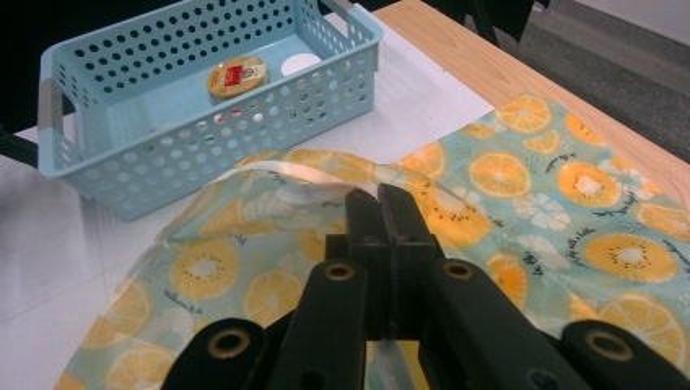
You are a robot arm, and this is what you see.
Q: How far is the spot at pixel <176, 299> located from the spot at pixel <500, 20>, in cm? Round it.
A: Just about 132 cm.
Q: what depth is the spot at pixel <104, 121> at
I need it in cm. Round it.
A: 41 cm from the camera.
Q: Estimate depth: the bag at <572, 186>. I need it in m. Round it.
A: The bag at <572, 186> sits about 0.29 m away.
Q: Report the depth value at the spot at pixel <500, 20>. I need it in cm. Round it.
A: The camera is 118 cm from the spot at pixel <500, 20>.
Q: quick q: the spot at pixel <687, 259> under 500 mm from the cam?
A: yes
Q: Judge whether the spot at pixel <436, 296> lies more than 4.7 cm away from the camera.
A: yes
